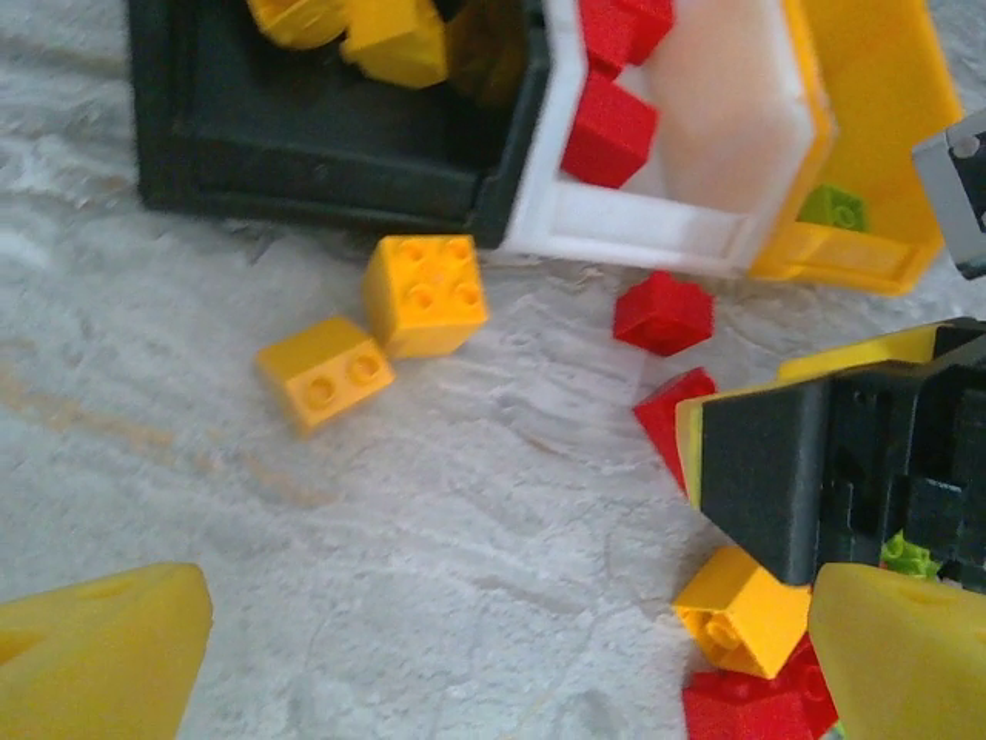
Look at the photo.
Input: With respect to the camera, is the yellow brick at (x=744, y=617) moved farther or closer when it's brought to the lime green lego at (x=829, y=207)?
Output: farther
Input: what vertical direction in the picture gets the gripper away from the black bin at (x=425, y=168), down or up?
Output: down
Input: In this photo, is the gripper on the left or the right side of the lime green lego at (x=829, y=207)?
Output: left
Input: Is the yellow-orange lego at (x=422, y=289) more than 1 centimetre off-axis relative to the gripper? Answer yes or no.
Output: yes
Input: To put the yellow brick at (x=744, y=617) where the yellow-orange lego at (x=422, y=289) is, should it go right or left in the photo?
Output: left
Input: Toward the lime green lego at (x=829, y=207): must the black bin at (x=425, y=168) shift left or right in the frame?
Output: right
Input: is the lime green lego at (x=829, y=207) farther from the camera than the yellow-orange lego at (x=422, y=289) or closer? one word please
Output: farther
